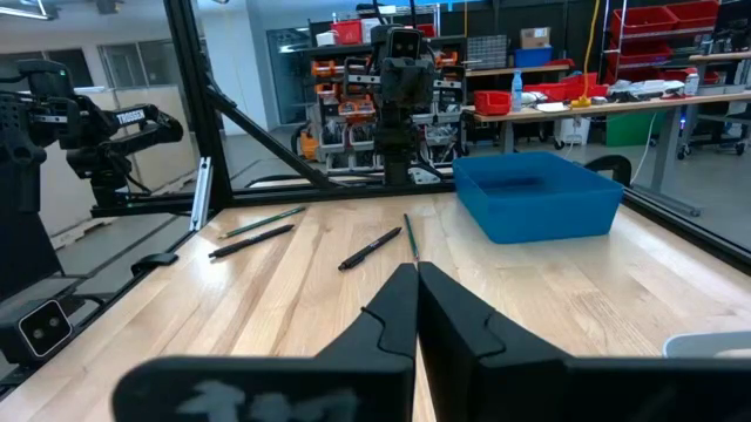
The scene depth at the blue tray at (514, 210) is 497 mm.
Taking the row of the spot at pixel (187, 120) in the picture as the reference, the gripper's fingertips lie below it.
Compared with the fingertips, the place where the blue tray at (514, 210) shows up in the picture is higher.
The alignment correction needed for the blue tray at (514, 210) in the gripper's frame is 168 mm to the right and 116 mm down.
